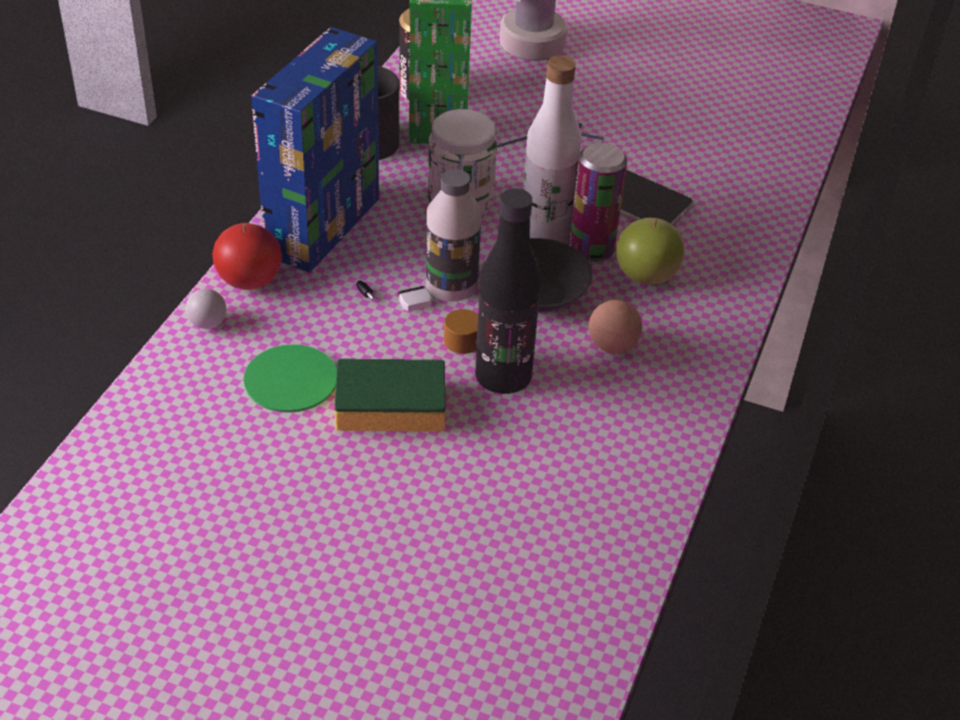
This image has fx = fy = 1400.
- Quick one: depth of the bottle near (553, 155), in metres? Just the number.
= 1.52
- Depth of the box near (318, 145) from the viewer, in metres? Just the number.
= 1.48
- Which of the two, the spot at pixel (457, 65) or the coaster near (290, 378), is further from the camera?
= spot at pixel (457, 65)
